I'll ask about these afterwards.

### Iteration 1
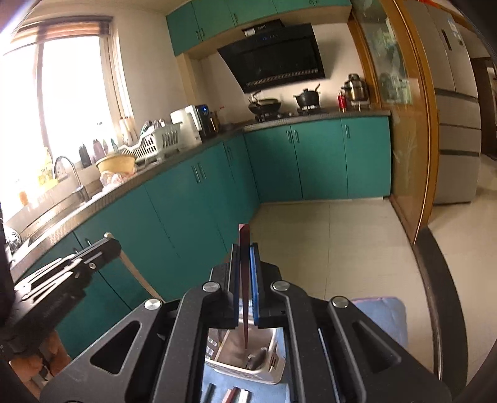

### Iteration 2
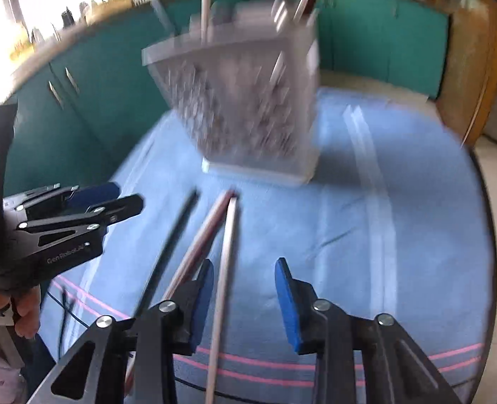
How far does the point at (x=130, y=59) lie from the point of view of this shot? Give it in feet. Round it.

Roughly 2 feet

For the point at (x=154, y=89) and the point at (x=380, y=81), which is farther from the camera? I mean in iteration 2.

The point at (x=380, y=81)

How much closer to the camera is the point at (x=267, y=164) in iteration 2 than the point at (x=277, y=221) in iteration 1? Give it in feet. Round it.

5 feet

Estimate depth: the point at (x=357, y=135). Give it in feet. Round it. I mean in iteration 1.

Roughly 4 feet

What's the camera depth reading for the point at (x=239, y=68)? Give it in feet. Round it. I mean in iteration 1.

Roughly 5 feet

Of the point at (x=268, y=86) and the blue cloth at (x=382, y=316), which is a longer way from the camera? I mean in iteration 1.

The point at (x=268, y=86)

